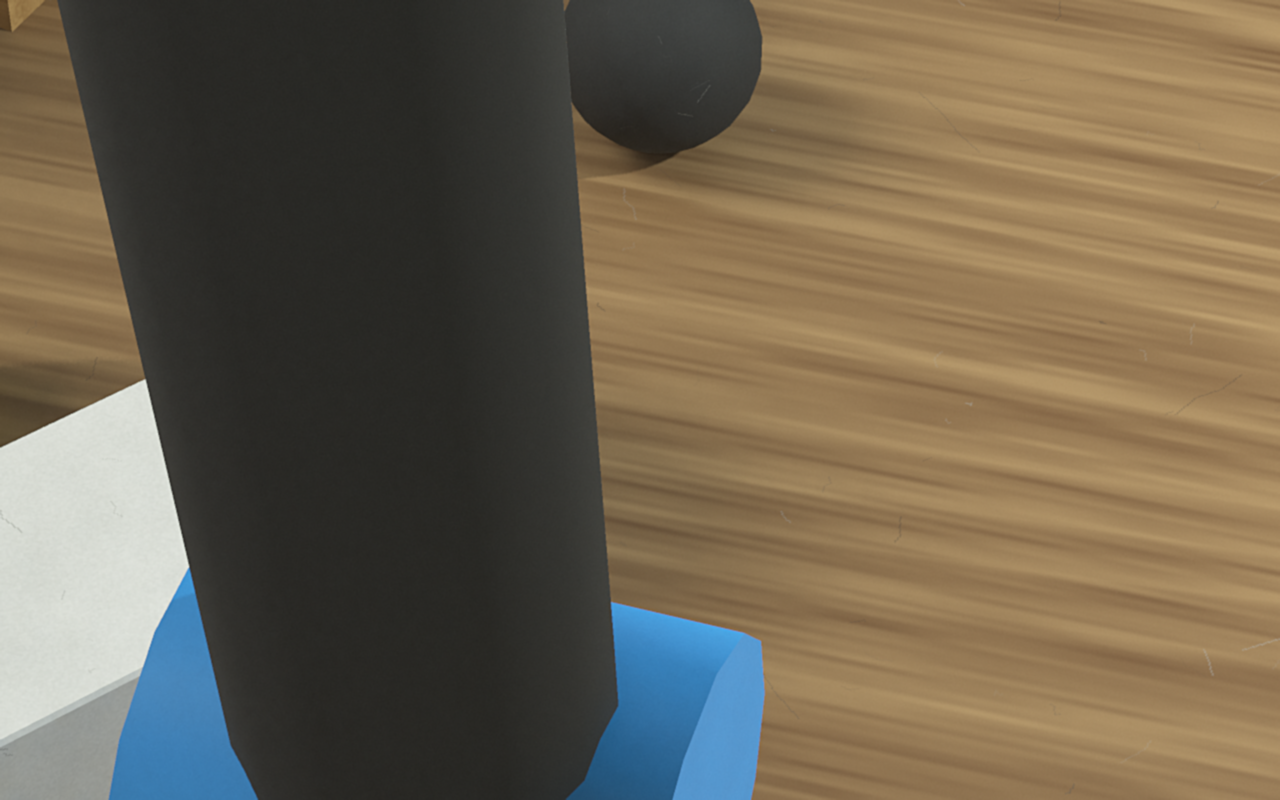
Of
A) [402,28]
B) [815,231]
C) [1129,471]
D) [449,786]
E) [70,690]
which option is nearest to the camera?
[402,28]

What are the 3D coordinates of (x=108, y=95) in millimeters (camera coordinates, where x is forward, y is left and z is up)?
(375, 52, 30)

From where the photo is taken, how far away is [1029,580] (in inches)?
28.55

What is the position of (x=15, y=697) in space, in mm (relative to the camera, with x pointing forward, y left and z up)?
(629, 102, -48)

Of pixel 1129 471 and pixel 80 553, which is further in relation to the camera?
pixel 1129 471

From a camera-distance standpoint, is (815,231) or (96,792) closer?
(96,792)

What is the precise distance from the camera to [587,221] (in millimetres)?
797

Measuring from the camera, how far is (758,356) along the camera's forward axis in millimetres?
768

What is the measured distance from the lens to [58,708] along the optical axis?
0.627m

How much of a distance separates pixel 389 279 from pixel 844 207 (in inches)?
16.54

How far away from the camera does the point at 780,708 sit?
70.2cm

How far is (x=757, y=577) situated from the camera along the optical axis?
2.379 ft

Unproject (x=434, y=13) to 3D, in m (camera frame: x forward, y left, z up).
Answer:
(0.360, 0.019, 0.036)

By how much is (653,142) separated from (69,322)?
12.5 cm

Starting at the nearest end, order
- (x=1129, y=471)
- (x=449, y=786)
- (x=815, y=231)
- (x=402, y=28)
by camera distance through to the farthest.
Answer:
1. (x=402, y=28)
2. (x=449, y=786)
3. (x=1129, y=471)
4. (x=815, y=231)

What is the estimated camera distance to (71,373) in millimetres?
763

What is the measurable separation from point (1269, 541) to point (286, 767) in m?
0.311

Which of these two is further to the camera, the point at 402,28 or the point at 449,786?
the point at 449,786

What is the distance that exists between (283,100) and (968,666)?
1.205 feet

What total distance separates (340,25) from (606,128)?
440 mm

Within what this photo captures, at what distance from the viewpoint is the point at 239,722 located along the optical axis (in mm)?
473

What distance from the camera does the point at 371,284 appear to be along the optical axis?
386 mm

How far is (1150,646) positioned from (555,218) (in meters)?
0.335
